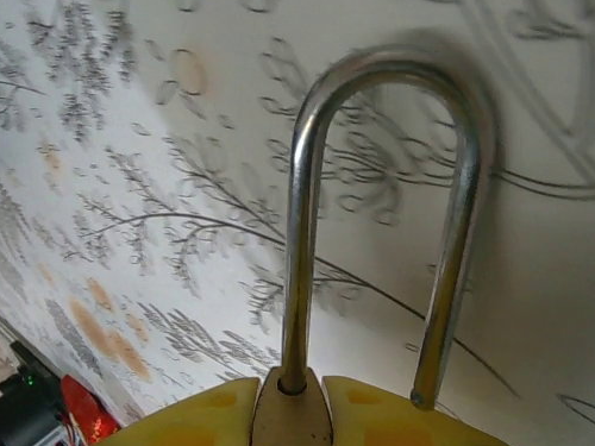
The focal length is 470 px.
| floral desk pixel | (568, 117) |
| camera depth of the padlock located at (288, 428) (metres) | 0.073 |
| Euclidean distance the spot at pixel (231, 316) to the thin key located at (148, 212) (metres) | Not in this picture |
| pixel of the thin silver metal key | Not in view |
